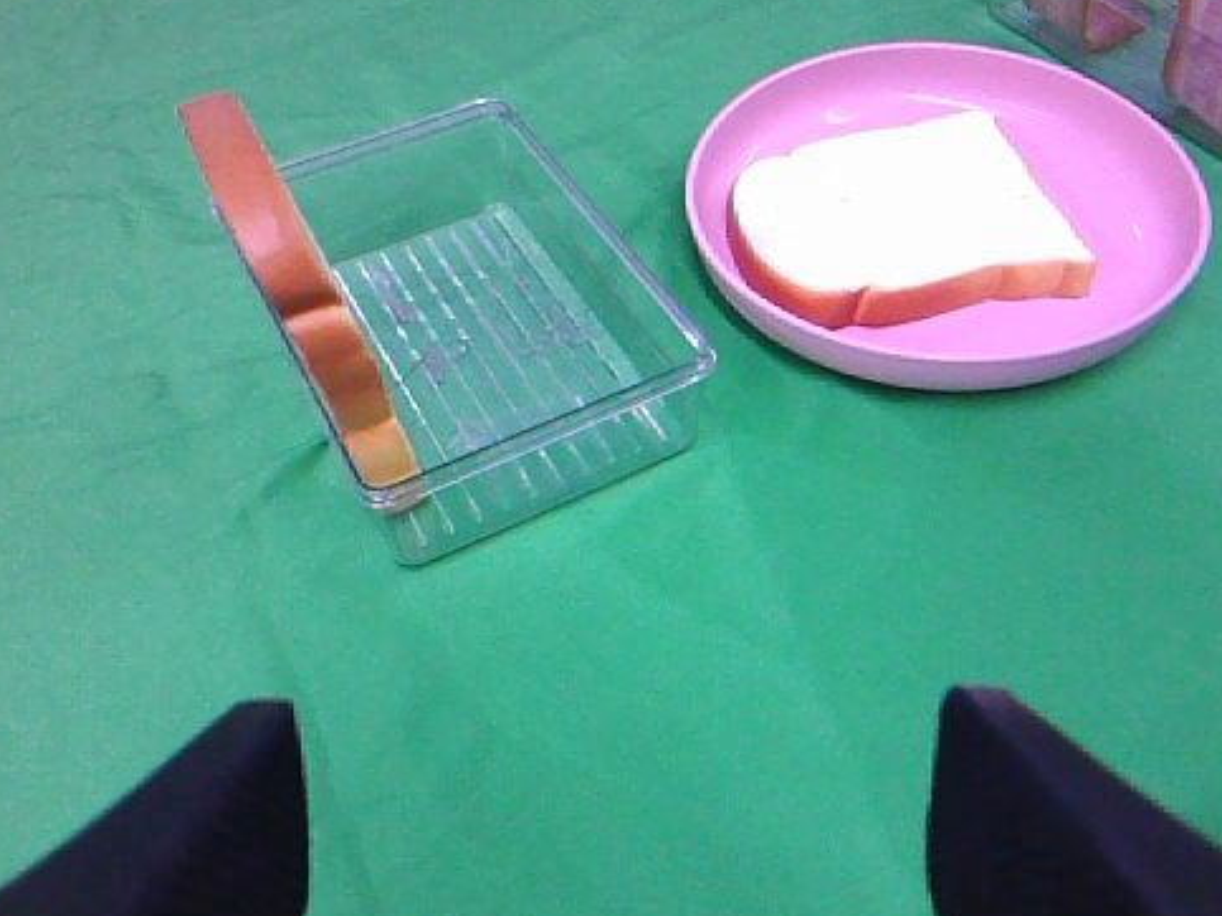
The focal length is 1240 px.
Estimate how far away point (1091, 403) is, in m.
0.479
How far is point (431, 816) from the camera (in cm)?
38.0
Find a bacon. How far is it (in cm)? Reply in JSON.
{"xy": [1215, 77], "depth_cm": 55.7}
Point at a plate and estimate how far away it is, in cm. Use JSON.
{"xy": [1109, 165], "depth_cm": 54.9}
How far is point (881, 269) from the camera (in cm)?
49.6
